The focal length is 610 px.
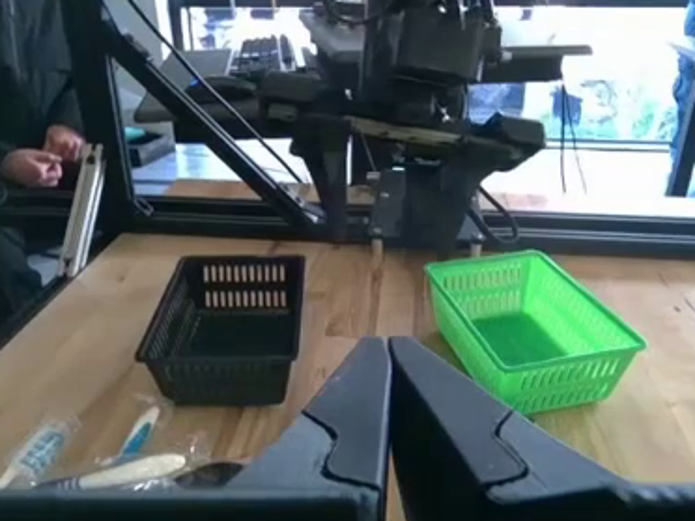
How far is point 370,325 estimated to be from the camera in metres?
0.536

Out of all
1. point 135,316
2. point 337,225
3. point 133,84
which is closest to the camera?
point 337,225

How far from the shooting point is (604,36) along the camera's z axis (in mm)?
3213

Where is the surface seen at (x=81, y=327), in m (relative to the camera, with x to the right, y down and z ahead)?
(-0.236, 0.059, 0.529)

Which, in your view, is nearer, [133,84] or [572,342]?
[572,342]

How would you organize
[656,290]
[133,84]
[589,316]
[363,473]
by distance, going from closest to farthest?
[363,473] < [589,316] < [656,290] < [133,84]

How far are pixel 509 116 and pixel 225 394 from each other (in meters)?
0.272

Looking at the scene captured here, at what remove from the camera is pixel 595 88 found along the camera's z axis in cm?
332.1

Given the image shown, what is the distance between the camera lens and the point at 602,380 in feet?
1.407

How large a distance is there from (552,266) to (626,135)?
3.269 meters

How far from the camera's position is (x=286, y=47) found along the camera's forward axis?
1.256 metres

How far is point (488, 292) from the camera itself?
1.762ft

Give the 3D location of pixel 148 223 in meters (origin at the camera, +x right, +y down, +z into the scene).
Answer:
(-0.231, -0.044, 0.697)

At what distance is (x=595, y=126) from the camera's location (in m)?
3.400

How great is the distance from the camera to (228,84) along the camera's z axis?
1.004 m

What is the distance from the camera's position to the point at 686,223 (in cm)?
69.1

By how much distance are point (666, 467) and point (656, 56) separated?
3.390m

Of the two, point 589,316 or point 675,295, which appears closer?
point 589,316

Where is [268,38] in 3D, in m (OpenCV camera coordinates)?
(-0.179, -0.502, 1.348)

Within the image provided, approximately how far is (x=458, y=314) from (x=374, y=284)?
157 mm

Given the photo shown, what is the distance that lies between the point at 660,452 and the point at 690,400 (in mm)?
70

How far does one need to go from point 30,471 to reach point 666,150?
3735mm

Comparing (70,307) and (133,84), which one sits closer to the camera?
(70,307)
